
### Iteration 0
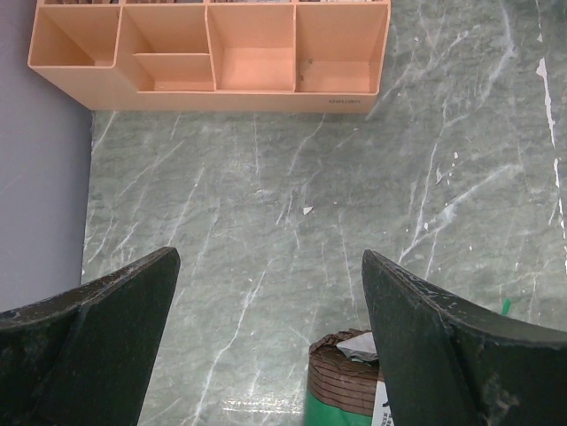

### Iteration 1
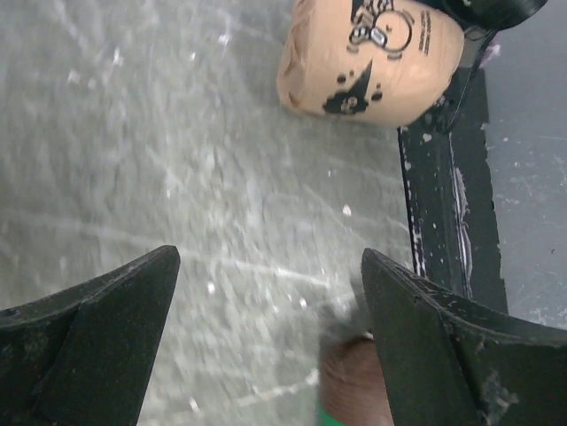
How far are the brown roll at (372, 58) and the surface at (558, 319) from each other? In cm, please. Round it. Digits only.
41
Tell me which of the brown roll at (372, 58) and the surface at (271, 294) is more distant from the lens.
surface at (271, 294)
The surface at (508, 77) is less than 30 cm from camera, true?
nope
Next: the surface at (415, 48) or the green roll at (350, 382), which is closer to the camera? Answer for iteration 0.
green roll at (350, 382)
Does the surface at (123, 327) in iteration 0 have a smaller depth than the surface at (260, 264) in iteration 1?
yep
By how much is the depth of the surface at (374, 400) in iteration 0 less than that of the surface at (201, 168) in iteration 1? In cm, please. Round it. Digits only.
10
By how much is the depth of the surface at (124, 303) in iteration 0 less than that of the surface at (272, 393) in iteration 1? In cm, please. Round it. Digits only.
24
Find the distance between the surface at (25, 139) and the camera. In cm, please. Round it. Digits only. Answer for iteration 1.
30
